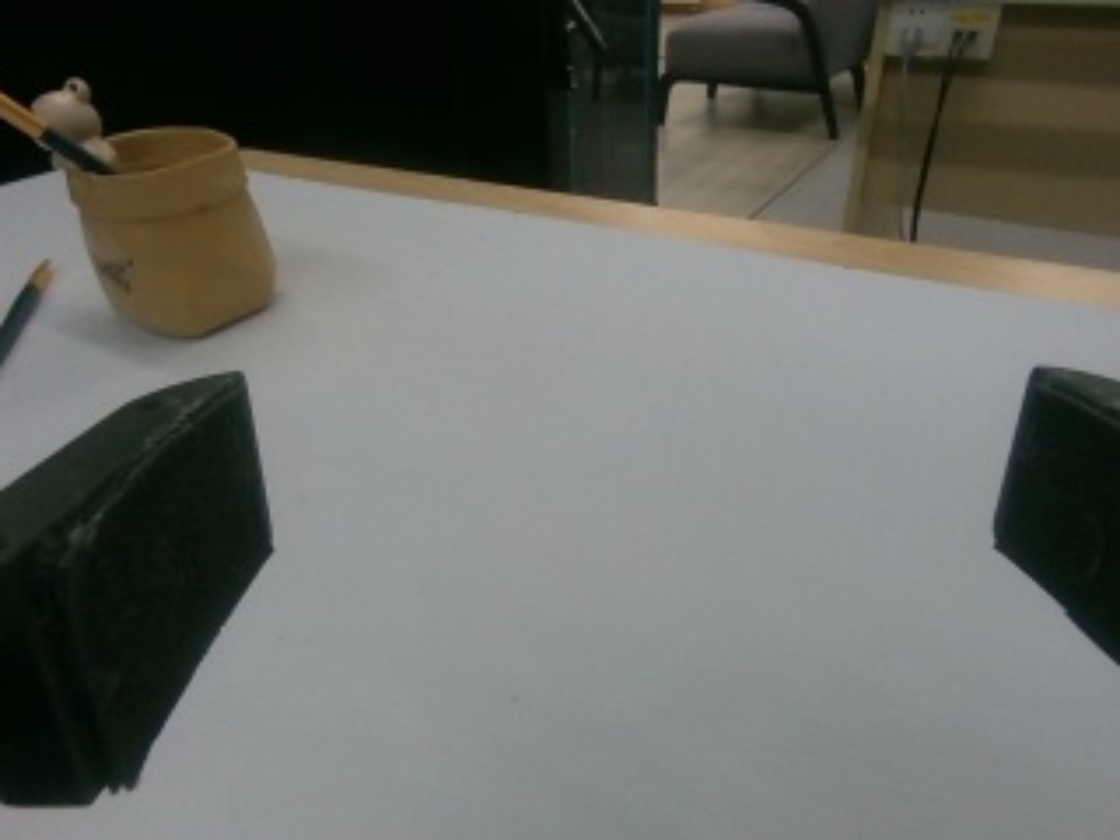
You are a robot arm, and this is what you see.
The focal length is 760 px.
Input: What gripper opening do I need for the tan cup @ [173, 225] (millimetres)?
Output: 72
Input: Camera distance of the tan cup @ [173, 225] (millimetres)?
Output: 322
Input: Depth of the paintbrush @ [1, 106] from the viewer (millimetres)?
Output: 290
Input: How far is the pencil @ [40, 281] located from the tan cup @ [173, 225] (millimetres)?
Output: 145
